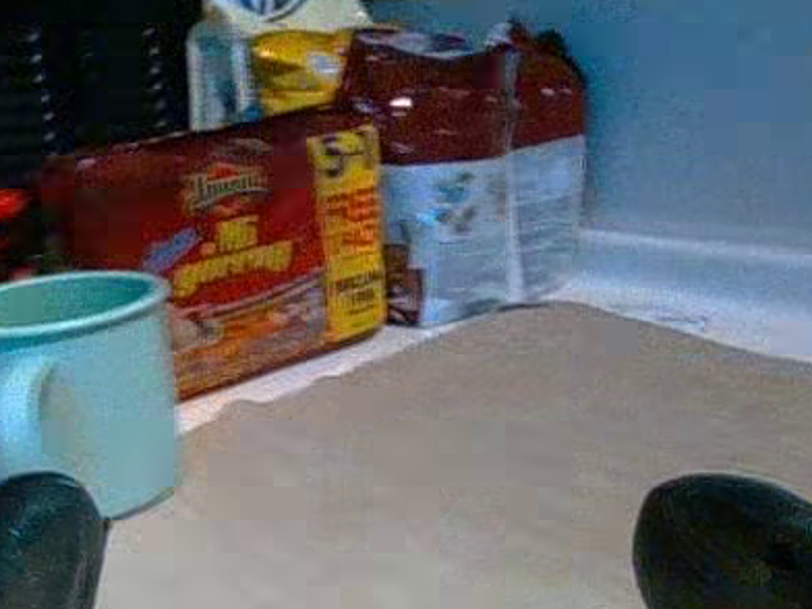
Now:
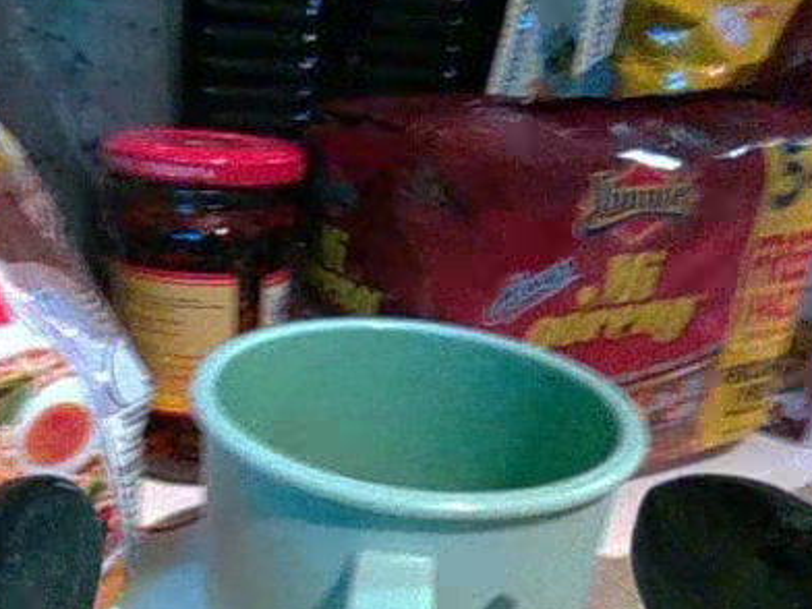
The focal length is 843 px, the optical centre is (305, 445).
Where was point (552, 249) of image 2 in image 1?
[174, 224]
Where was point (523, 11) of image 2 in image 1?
[201, 72]
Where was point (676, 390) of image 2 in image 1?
[302, 300]
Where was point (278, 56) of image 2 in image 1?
[25, 133]
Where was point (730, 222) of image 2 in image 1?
[298, 191]
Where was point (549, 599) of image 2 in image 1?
[125, 379]
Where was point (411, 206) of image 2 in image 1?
[83, 213]
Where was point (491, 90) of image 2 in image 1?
[194, 129]
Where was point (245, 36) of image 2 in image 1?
out of view
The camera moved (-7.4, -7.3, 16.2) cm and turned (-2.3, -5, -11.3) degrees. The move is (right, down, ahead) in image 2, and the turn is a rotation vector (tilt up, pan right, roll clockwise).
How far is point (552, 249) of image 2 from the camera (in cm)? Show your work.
In image 1: (174, 224)
Lens distortion: small
Without the rotation = (174, 224) rotated by (2.3, 5, 11.3) degrees = (296, 175)
Disparity in x = 296 - 552 = -256 px
Pixels from centre = 296 - 305 = -9 px
Depth = (focal length × move right - pixels from centre × move ahead) / disparity = (843 × (-7.4) - (-9) × 16.2) / (-256) = (-6238.2 - (-145.8)) / (-256) = -6092.4 / (-256) = 23.8 cm
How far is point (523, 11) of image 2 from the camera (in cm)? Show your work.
In image 1: (201, 72)
Lens distortion: small
Without the rotation = (201, 72) rotated by (2.3, 5, 11.3) degrees = (353, 26)
Disparity in x = 353 - 523 = -170 px
Pixels from centre = 353 - 305 = 48 px
Depth = (focal length × move right - pixels from centre × move ahead) / disparity = (843 × (-7.4) - 48 × 16.2) / (-170) = (-6238.2 - 777.6) / (-170) = -7015.8 / (-170) = 41.3 cm
